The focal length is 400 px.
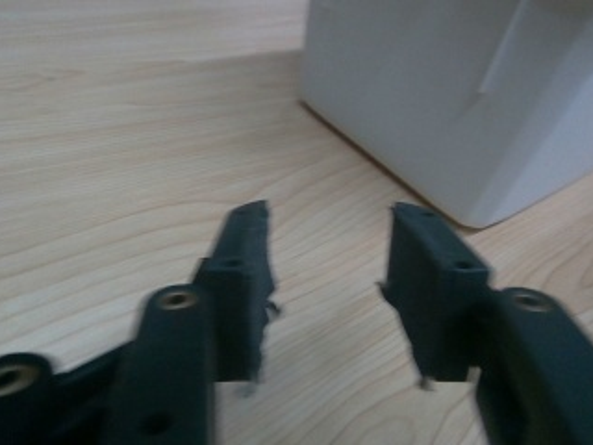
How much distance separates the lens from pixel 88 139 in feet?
0.71

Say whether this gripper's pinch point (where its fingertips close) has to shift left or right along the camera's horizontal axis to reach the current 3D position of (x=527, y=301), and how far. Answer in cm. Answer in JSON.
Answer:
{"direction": "right", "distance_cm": 3.2}

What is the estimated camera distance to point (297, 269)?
0.17m

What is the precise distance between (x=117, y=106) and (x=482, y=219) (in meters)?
0.22

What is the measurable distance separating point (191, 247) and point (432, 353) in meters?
0.12

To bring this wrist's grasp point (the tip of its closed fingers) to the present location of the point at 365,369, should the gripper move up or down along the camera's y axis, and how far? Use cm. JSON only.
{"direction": "down", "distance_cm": 4.5}

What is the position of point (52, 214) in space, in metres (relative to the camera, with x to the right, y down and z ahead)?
(-0.107, -0.004, 0.174)

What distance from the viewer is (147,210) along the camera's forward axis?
18.5 cm

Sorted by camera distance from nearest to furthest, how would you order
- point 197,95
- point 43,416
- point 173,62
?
point 43,416
point 197,95
point 173,62

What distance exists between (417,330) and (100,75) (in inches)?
10.76

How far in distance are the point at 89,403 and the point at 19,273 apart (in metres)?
0.12

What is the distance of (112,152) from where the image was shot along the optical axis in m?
0.21

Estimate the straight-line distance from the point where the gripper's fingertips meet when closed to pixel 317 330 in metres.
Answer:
0.05

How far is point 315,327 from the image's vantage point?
0.15 meters

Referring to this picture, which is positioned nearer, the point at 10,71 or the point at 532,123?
the point at 532,123

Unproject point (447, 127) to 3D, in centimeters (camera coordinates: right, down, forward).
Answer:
(7.1, -4.5, 18.9)

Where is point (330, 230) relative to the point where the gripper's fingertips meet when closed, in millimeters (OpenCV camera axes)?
(8, -4, 81)

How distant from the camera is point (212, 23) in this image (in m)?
0.38

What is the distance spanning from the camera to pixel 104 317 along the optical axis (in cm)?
14.3

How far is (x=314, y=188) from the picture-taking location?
8.51 inches

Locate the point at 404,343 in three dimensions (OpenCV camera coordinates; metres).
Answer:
(0.042, 0.047, 0.154)

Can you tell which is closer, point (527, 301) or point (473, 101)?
point (527, 301)

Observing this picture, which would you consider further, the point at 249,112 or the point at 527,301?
the point at 249,112

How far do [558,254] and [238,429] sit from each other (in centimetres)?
18.1

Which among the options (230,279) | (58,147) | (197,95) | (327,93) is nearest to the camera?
(230,279)

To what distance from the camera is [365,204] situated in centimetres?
21.2
